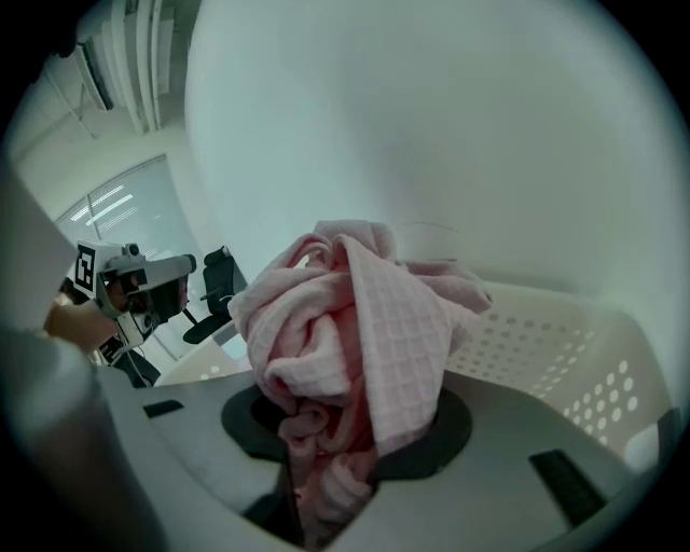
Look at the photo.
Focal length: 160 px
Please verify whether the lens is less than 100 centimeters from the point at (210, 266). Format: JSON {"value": false}
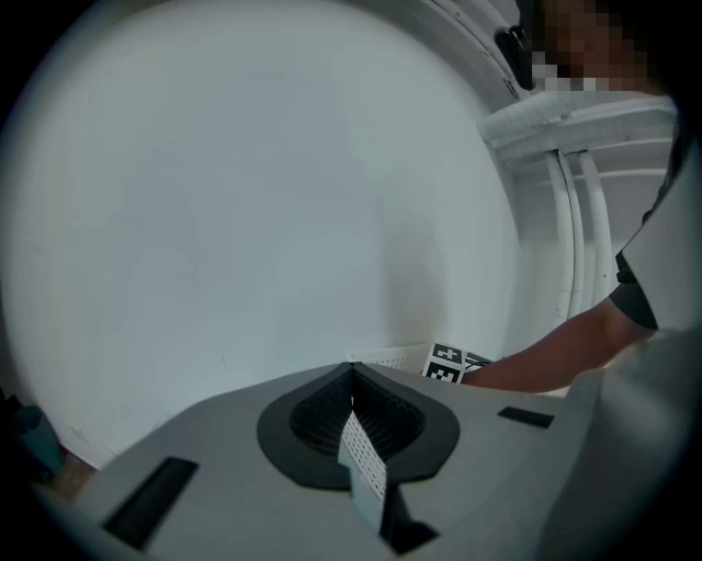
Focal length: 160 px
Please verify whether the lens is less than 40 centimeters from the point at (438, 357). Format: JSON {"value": true}
